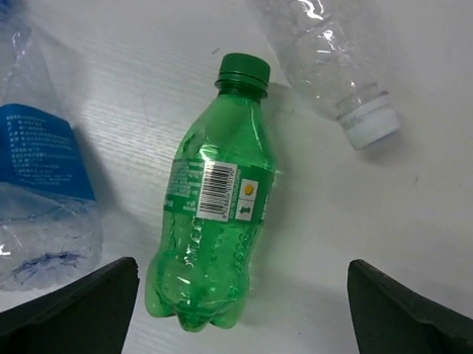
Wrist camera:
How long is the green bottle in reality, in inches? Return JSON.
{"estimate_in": 6.2}
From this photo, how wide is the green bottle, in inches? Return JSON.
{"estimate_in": 2.2}
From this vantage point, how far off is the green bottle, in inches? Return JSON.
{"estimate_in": 8.2}
